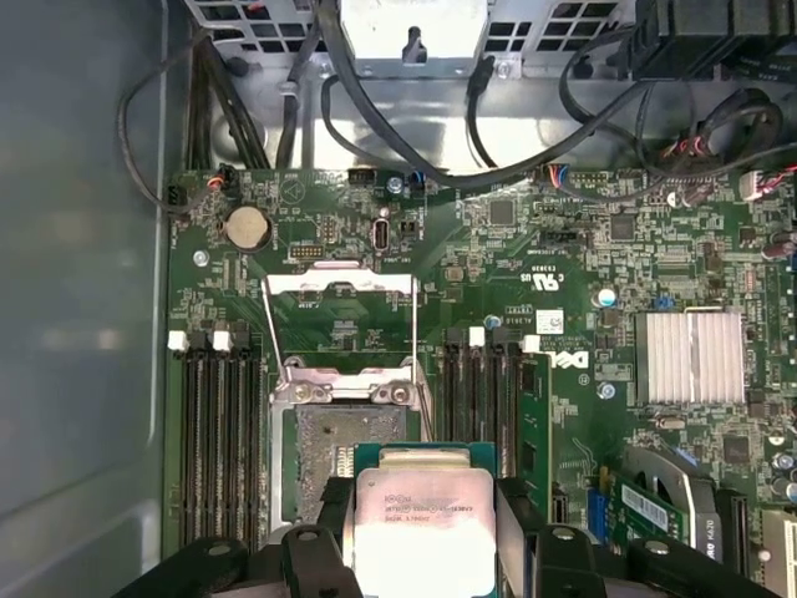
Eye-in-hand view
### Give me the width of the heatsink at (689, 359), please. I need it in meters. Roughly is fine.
around 0.05 meters

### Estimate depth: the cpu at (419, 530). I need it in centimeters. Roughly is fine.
around 15 centimeters

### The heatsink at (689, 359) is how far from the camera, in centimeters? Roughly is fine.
around 23 centimeters

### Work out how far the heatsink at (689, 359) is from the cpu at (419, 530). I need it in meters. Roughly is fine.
around 0.16 meters

